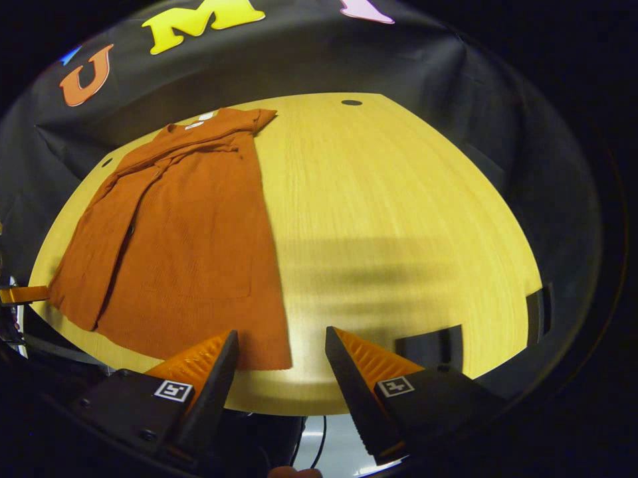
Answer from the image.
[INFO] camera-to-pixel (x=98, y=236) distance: 20.3cm
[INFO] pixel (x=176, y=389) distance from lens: 5.0cm
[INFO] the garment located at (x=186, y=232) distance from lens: 21.0cm
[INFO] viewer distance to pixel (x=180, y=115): 50.7cm
